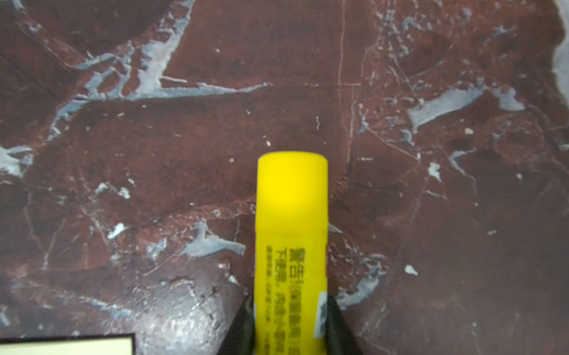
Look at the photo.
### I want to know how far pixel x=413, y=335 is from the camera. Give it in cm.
About 10.0 cm

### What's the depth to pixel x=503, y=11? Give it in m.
About 0.099 m

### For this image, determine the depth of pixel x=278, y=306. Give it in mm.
About 74 mm

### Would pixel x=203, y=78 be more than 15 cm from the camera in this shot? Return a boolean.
False

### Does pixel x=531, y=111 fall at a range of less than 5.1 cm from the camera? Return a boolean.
False

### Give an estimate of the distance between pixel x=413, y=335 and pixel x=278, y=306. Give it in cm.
About 6.7 cm

